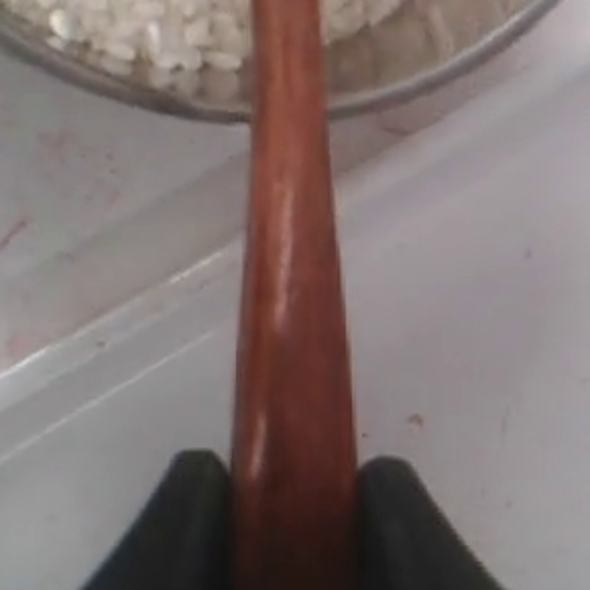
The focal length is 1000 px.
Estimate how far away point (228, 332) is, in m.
0.224
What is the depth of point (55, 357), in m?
0.208
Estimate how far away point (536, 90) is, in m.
0.244
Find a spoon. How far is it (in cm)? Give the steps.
Location: (287, 228)
Opposite edges: (241, 333), (347, 333)
Size in the image = 347 − 241 = 106 px
True size ≈ 1.2 cm
Depth = focal length × true size ÷ size in the image = 1000 × 1.2 ÷ 106 = 11.3 cm
